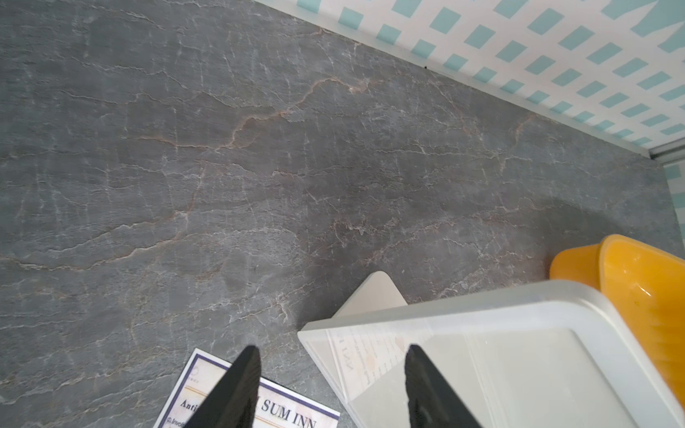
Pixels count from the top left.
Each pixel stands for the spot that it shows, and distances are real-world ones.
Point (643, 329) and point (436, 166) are 40 cm apart.
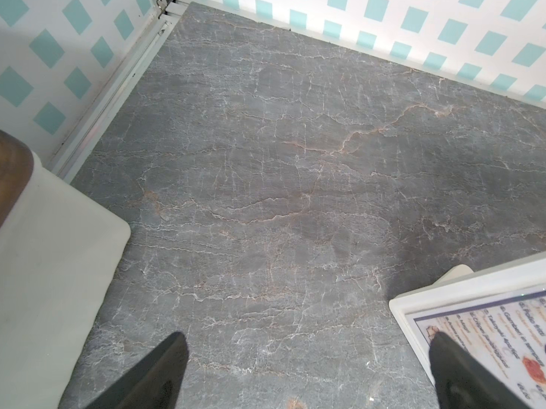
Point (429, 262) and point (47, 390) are 36 cm apart.
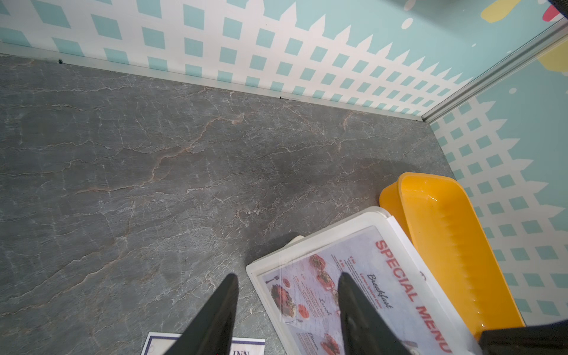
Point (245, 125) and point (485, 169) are 73 cm apart.
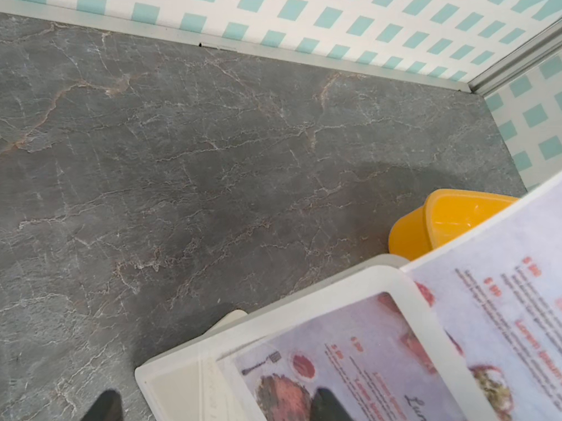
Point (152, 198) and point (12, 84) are 15 cm apart.
